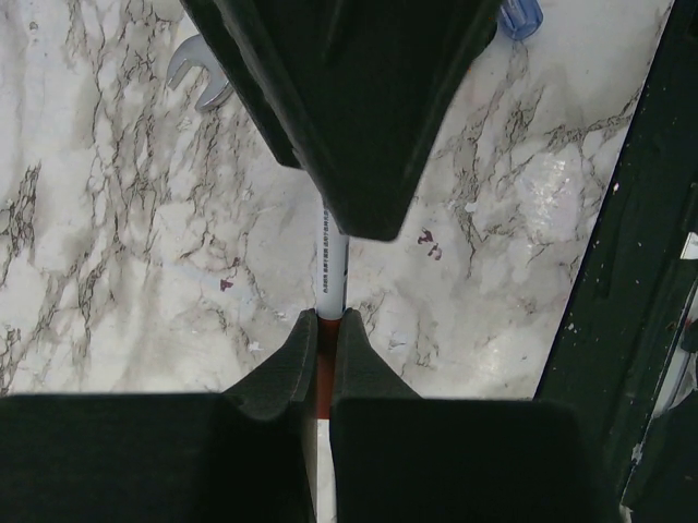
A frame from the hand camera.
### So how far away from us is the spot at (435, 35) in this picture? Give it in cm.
7 cm

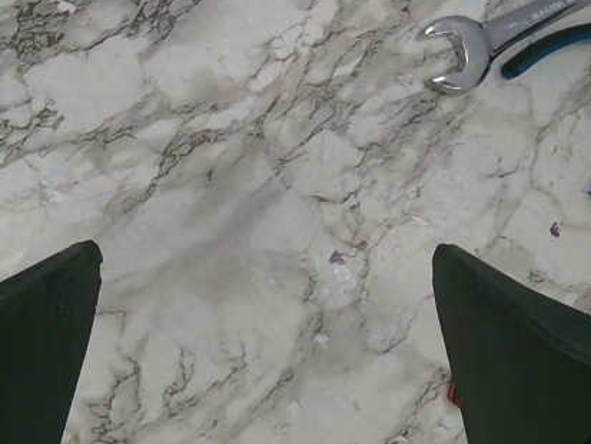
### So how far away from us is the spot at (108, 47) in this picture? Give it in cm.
28 cm

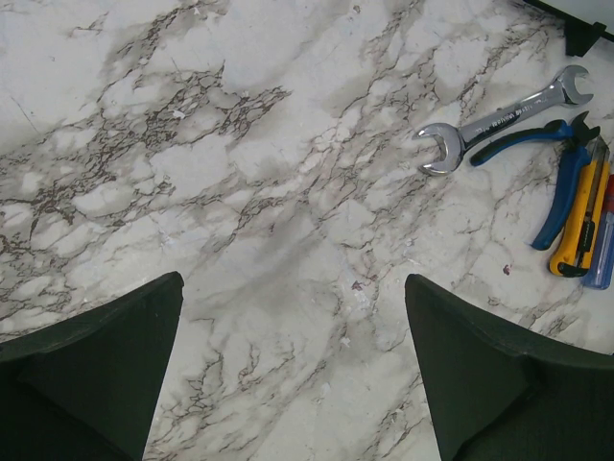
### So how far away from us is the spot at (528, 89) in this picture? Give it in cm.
37 cm

